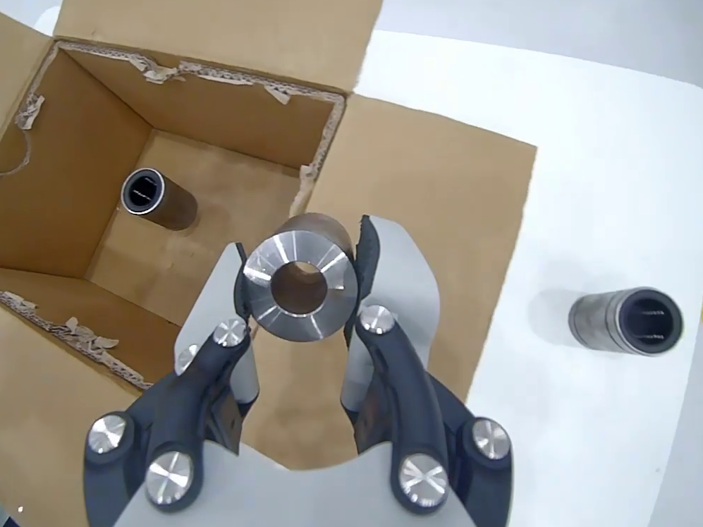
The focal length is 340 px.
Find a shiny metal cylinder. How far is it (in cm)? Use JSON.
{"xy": [299, 274], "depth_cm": 10.7}
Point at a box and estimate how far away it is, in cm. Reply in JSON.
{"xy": [205, 54], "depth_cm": 25.3}
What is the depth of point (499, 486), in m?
0.061
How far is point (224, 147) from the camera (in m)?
0.415
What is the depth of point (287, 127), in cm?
29.6
